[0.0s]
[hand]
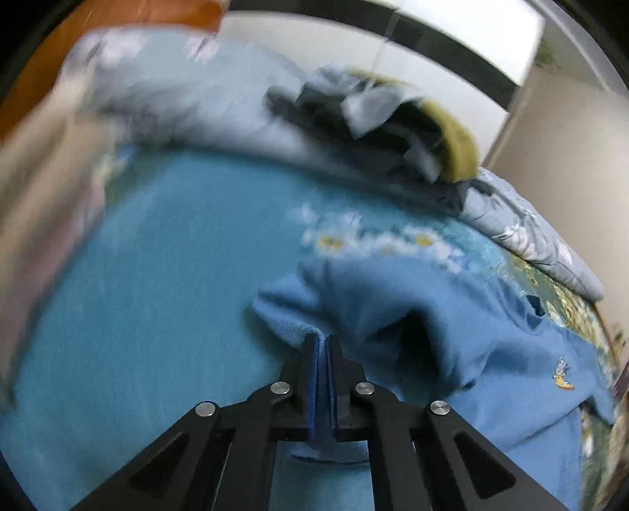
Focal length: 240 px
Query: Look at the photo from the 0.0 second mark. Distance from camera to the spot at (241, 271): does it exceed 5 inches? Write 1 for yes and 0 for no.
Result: 1
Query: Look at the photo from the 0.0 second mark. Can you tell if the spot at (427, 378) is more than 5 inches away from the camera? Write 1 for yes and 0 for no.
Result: 1
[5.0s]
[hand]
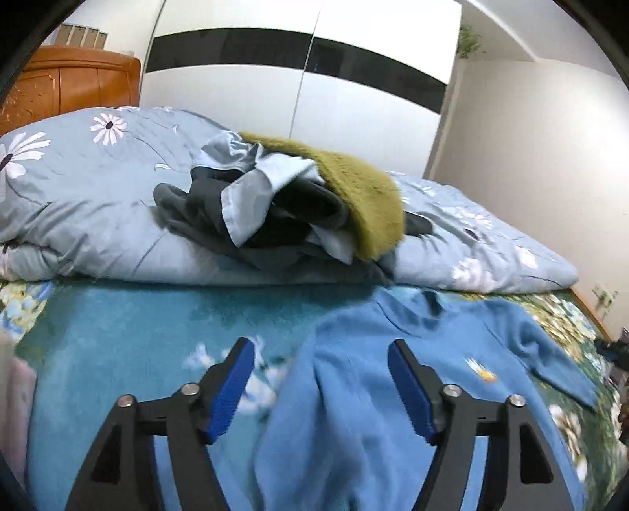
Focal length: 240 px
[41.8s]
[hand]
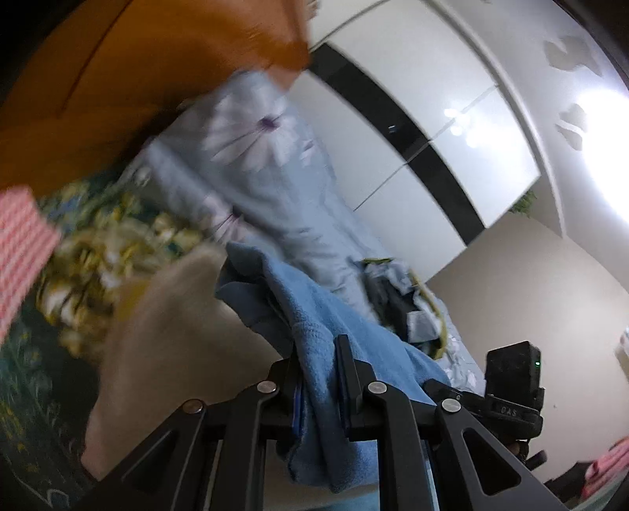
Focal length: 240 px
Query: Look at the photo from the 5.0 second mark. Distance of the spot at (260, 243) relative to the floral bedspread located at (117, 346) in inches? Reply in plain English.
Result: Measured in 3D, the distance from the floral bedspread located at (117, 346) to the spot at (260, 243) is 8.1 inches.
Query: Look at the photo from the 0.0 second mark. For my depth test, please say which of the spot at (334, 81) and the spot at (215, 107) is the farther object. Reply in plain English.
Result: Seen from the camera, of the spot at (334, 81) and the spot at (215, 107) the further one is the spot at (334, 81).
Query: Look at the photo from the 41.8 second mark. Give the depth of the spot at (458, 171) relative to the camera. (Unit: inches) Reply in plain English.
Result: From the lens, the spot at (458, 171) is about 62.6 inches away.
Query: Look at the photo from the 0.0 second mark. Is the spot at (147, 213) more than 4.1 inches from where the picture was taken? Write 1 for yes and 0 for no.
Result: 1
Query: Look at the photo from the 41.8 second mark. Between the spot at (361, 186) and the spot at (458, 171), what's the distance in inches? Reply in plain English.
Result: The estimated distance from the spot at (458, 171) to the spot at (361, 186) is 33.6 inches.
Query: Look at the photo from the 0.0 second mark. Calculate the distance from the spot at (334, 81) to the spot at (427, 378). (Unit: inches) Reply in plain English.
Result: Straight-line distance, the spot at (334, 81) to the spot at (427, 378): 18.2 inches.
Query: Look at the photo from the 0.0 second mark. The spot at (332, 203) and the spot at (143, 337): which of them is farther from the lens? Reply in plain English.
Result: Of the spot at (332, 203) and the spot at (143, 337), the more remote from the camera is the spot at (332, 203).
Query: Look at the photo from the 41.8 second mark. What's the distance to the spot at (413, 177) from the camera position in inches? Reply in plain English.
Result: Relative to the camera, the spot at (413, 177) sits at a depth of 64.9 inches.
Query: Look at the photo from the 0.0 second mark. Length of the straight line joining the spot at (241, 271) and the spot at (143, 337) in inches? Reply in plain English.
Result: Between the spot at (241, 271) and the spot at (143, 337), the distance is 3.6 inches.
